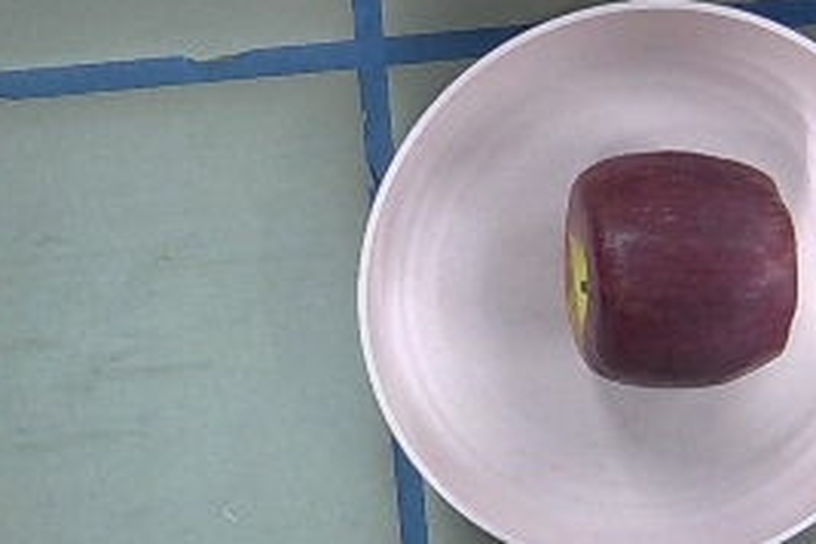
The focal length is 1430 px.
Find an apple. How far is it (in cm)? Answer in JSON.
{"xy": [680, 236], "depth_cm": 42.4}
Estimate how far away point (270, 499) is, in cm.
52.3
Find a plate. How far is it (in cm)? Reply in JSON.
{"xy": [591, 472], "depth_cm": 51.3}
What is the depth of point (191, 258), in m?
0.51
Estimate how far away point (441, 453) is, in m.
0.50
